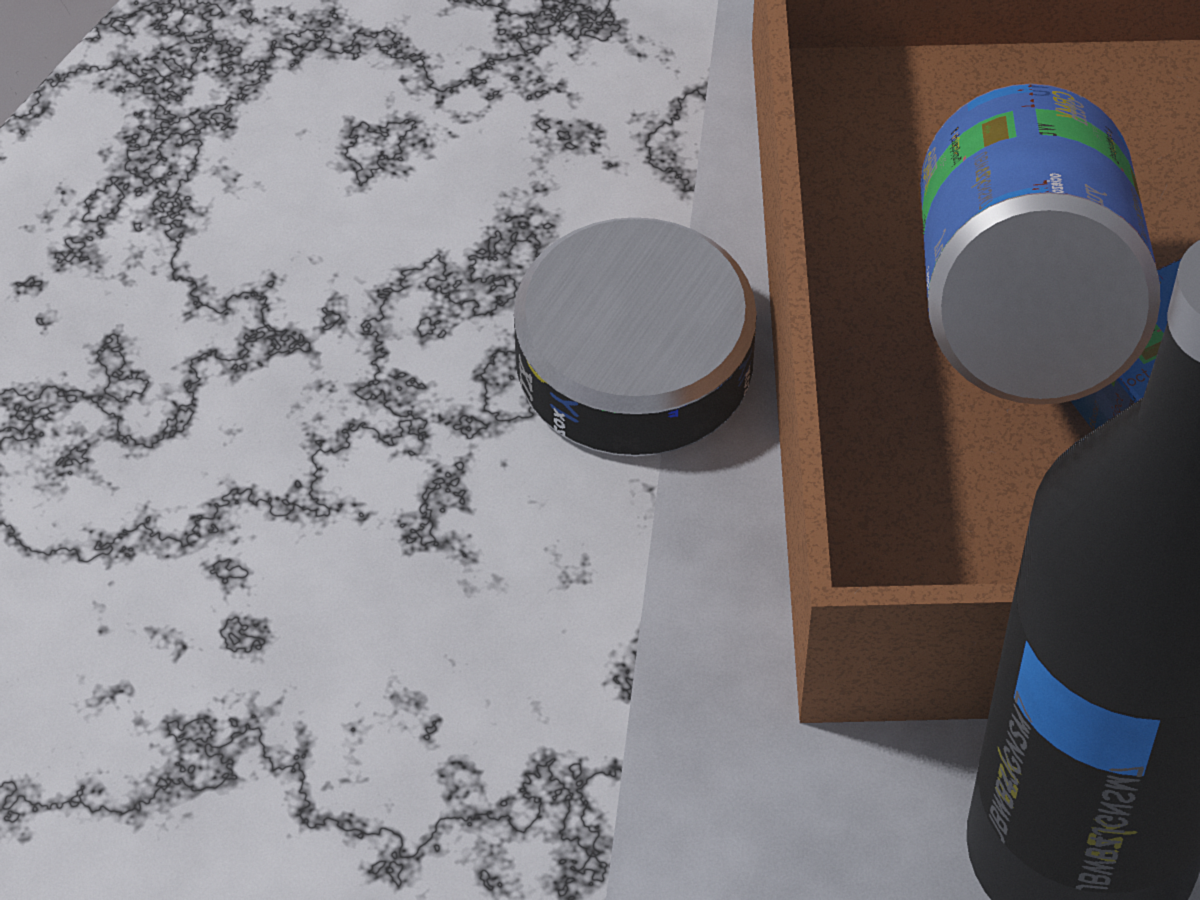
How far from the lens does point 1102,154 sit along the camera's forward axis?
3.374 feet

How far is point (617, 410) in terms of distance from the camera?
1065 mm

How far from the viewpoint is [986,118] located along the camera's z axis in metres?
1.053

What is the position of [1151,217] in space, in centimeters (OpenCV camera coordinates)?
(20.4, -8.6, 114.7)

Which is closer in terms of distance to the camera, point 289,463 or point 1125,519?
point 1125,519

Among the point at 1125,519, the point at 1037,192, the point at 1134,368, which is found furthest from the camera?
the point at 1134,368

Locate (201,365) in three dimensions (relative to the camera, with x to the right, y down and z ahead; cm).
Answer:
(-14.3, -3.0, 111.4)

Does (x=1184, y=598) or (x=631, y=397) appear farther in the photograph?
(x=631, y=397)

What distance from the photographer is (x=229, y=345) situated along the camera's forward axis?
1119 millimetres

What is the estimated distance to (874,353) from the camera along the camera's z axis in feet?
3.650

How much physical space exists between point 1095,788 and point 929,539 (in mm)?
183

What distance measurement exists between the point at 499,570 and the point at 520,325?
0.087 m

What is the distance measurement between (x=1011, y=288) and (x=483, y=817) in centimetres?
24.2

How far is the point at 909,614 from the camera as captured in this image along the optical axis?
975 millimetres

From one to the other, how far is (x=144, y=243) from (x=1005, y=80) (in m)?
0.331

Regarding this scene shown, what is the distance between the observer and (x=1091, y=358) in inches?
39.41

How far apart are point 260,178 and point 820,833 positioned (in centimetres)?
33.8

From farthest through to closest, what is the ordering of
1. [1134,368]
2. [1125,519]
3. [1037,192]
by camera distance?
[1134,368]
[1037,192]
[1125,519]

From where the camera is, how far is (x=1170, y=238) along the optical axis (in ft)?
3.744

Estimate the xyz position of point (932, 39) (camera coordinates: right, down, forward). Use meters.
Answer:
(0.128, -0.157, 1.191)

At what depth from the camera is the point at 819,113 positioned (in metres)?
1.175

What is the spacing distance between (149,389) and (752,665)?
0.790ft

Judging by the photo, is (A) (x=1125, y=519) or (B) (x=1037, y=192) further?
(B) (x=1037, y=192)
